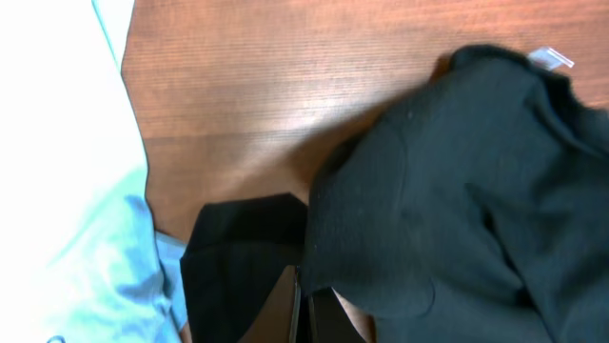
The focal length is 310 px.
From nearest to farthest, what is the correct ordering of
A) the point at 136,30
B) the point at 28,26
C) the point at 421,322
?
1. the point at 28,26
2. the point at 136,30
3. the point at 421,322

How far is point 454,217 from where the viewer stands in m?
0.288

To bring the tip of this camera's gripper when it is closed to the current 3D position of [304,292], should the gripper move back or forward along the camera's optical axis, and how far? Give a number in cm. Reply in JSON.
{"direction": "back", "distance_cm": 2.0}

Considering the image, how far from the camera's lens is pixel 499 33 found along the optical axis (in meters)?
0.293

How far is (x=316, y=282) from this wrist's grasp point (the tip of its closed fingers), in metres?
0.017

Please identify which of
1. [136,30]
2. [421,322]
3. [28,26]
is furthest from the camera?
[421,322]

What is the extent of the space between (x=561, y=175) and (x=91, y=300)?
43.0 cm

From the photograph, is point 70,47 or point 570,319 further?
point 570,319

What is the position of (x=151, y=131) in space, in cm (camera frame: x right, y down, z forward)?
(-13.0, -3.5, 26.0)

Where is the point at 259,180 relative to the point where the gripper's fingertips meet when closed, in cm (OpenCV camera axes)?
(-4.0, -2.7, 17.7)

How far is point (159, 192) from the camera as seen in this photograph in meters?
0.263

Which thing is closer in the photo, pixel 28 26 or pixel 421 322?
pixel 28 26

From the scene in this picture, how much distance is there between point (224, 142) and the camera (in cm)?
26.8

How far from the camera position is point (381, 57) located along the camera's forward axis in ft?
0.922

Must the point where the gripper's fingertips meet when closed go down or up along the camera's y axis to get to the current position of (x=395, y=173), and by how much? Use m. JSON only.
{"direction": "up", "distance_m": 0.032}

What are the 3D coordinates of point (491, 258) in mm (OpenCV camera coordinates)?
(176, 82, 291)

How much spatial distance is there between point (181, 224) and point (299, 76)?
0.539 ft

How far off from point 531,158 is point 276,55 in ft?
0.851

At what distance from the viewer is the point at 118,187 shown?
0.249m

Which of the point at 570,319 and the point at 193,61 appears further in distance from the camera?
the point at 570,319

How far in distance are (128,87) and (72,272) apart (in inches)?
6.11

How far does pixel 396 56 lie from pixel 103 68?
9.76 inches

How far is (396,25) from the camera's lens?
0.923ft

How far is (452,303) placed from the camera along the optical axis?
0.937 ft

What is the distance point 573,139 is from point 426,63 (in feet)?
0.512

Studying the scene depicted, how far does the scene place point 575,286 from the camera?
0.289 m

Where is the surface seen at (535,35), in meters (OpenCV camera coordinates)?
(0.223, -0.133, 0.298)
